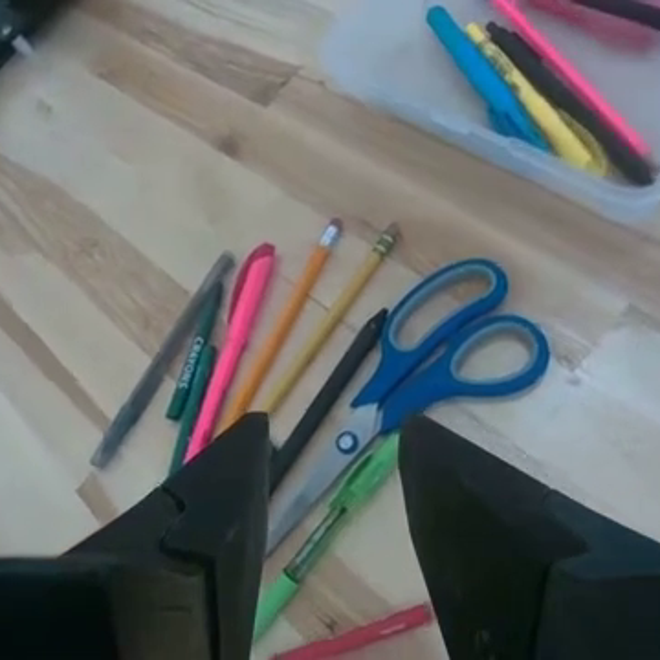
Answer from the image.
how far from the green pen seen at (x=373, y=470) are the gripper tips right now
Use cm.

19.0 centimeters

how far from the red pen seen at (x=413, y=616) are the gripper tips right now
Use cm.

19.4 centimeters

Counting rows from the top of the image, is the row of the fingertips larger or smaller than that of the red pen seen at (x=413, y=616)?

smaller

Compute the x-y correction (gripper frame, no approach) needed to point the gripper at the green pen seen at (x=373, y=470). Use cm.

3.6 centimeters right, 10.8 centimeters down

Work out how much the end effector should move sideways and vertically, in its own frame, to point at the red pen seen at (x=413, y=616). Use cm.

5.0 centimeters right, 15.4 centimeters down

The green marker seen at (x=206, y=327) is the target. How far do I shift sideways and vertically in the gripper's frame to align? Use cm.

5.4 centimeters left, 6.6 centimeters down

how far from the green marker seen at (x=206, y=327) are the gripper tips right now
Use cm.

25.6 centimeters

